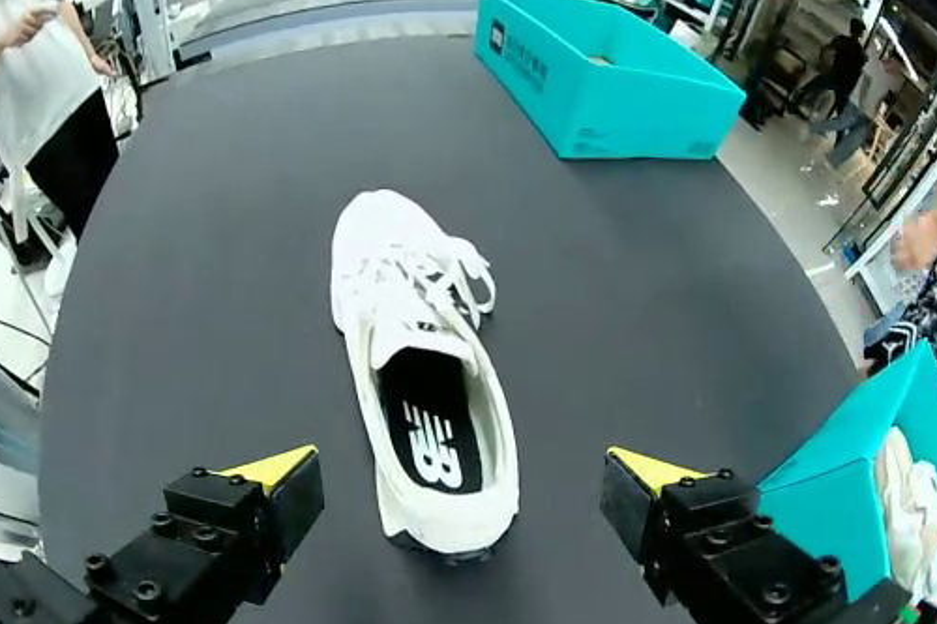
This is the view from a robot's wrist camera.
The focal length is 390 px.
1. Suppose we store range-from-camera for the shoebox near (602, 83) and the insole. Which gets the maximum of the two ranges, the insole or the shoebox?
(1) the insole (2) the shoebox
(2)
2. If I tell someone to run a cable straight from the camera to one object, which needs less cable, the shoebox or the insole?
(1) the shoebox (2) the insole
(2)
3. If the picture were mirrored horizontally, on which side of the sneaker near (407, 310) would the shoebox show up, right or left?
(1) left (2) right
(1)
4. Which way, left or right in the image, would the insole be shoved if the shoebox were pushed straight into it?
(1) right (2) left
(2)
